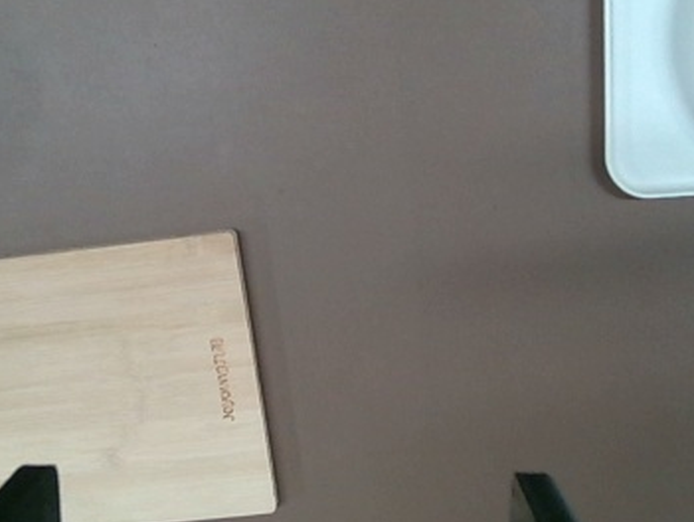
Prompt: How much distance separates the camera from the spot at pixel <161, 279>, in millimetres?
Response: 601 millimeters

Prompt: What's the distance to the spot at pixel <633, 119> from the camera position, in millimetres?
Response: 581 millimeters

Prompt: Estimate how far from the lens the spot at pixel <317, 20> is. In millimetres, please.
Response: 570 millimeters

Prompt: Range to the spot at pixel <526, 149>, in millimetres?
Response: 589 millimeters

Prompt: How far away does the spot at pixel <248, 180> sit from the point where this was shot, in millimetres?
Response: 596 millimeters

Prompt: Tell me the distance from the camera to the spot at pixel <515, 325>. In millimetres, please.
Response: 619 millimeters

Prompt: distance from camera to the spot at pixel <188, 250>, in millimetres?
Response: 595 millimeters

